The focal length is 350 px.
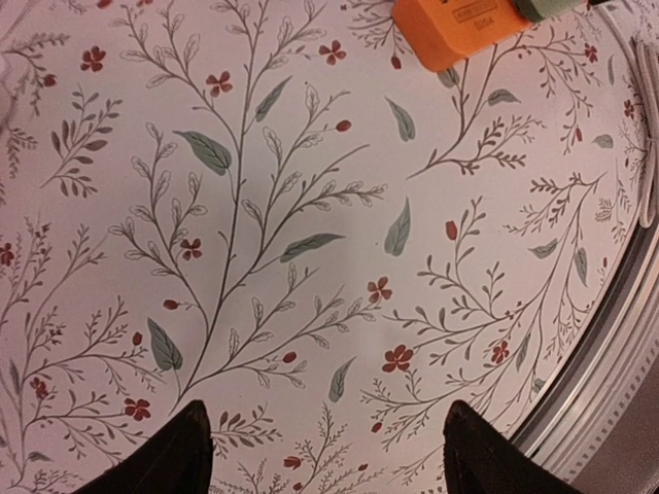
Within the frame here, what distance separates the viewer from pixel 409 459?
0.213 metres

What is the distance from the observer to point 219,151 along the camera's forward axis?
169 millimetres

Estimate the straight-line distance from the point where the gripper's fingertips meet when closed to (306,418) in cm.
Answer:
11.7

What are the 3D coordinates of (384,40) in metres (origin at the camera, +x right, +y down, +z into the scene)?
(0.032, -0.113, 0.174)

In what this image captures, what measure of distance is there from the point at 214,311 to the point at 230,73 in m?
0.126

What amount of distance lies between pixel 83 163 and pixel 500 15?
0.243 metres

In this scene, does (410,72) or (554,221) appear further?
(554,221)

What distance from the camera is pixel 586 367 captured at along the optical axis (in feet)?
0.770

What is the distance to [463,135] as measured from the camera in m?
0.188

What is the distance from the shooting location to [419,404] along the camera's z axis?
20.7 cm

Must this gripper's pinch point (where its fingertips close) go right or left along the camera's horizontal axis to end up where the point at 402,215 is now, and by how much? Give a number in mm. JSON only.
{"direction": "right", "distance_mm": 41}

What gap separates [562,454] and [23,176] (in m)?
0.486

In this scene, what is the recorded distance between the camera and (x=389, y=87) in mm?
178

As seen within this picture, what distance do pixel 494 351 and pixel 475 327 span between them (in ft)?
0.091

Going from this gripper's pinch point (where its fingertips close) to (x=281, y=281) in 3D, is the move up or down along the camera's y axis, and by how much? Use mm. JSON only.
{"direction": "up", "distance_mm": 32}

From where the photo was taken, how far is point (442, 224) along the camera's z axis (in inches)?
7.59

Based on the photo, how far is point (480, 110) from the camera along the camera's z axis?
0.188 metres

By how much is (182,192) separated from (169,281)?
0.047 m

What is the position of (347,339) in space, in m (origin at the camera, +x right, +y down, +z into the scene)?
(0.012, 0.055, 0.192)

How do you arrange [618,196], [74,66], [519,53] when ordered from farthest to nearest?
[618,196], [519,53], [74,66]

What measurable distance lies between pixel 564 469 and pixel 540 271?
9.46 inches

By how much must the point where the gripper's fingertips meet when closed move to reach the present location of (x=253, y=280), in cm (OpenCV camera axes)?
(-3.8, -3.2, 8.7)

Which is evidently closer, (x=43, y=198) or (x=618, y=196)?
(x=43, y=198)

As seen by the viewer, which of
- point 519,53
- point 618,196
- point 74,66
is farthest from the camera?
point 618,196

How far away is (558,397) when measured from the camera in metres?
0.234

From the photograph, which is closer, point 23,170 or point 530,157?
point 23,170

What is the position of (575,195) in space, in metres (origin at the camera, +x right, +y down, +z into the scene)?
(0.178, -0.033, 0.208)
